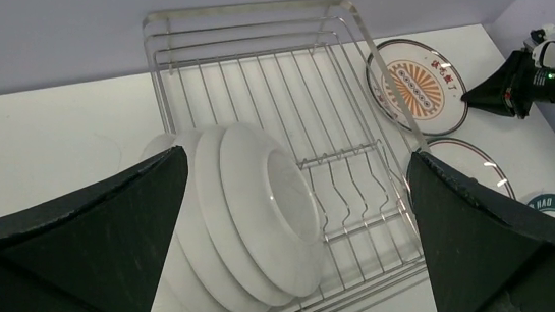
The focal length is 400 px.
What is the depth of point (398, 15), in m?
0.71
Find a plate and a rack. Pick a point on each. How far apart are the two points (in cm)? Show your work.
Plate: at (270, 199), depth: about 37.8 cm
Rack: at (275, 65), depth: about 63.8 cm
Gap across the image: about 15.6 cm
Depth gap = 63.8 - 37.8 = 26.0 cm
Total distance = sqrt(gap across the image^2 + depth gap^2) = sqrt(15.6^2 + 26.0^2) = 30.3 cm
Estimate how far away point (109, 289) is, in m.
0.09
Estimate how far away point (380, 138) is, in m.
0.64
